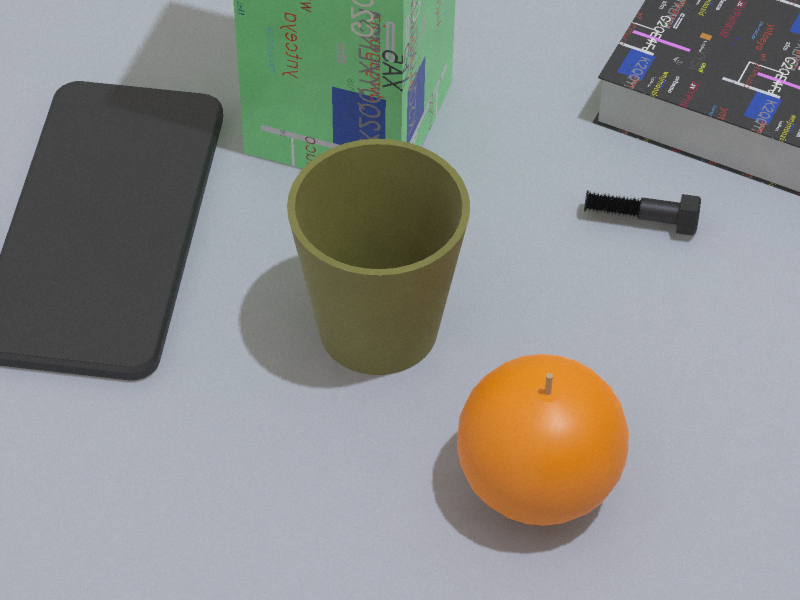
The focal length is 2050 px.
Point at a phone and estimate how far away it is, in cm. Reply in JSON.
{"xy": [105, 229], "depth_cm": 87.7}
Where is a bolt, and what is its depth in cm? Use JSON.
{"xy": [651, 209], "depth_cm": 88.3}
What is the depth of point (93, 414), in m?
0.826
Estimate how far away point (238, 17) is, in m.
0.852
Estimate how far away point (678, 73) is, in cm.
91.0
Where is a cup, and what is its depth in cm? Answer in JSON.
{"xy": [378, 229], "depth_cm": 84.7}
